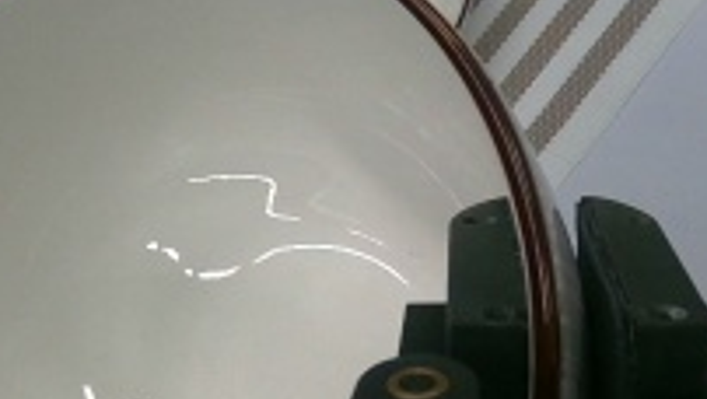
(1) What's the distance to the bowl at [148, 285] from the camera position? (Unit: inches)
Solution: 7.5in
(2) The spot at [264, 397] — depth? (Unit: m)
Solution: 0.183m
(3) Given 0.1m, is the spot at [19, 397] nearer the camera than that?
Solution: no
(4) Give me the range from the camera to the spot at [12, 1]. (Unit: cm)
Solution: 14.5cm
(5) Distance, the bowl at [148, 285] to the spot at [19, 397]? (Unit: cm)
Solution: 3.7cm
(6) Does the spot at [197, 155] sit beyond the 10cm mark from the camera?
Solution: yes
